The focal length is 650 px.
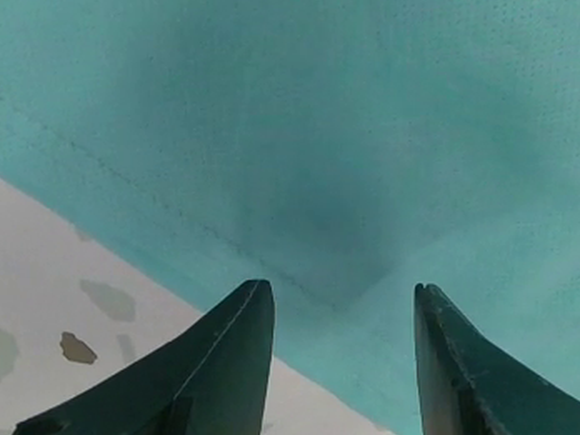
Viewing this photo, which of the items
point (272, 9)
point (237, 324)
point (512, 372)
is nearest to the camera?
point (512, 372)

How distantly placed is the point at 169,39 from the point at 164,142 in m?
0.025

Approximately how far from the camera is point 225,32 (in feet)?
0.457

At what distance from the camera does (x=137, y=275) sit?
177mm

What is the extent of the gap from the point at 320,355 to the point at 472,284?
48 mm

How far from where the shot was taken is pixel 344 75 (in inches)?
5.61

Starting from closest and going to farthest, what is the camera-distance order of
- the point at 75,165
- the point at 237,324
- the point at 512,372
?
1. the point at 512,372
2. the point at 237,324
3. the point at 75,165

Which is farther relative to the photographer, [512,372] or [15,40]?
[15,40]

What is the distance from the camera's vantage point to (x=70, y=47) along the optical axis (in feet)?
0.471

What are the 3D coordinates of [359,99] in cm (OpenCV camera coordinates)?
(1.6, -2.7, 14.5)

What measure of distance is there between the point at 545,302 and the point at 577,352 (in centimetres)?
2.3

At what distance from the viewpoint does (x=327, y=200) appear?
0.160 metres

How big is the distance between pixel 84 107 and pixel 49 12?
0.022m

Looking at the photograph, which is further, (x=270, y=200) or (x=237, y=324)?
(x=270, y=200)

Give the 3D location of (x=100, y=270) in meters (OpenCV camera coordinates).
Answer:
(-0.048, 0.014, 0.177)

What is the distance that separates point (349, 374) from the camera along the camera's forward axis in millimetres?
192

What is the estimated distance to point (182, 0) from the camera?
0.136 metres

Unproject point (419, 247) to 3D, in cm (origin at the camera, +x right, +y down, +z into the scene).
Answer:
(3.3, 0.8, 16.6)

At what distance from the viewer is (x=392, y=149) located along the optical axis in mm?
151

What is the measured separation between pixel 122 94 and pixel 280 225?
0.048 metres

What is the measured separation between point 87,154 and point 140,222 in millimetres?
21

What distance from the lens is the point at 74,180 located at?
6.39 inches

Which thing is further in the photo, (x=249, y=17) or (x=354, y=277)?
(x=354, y=277)
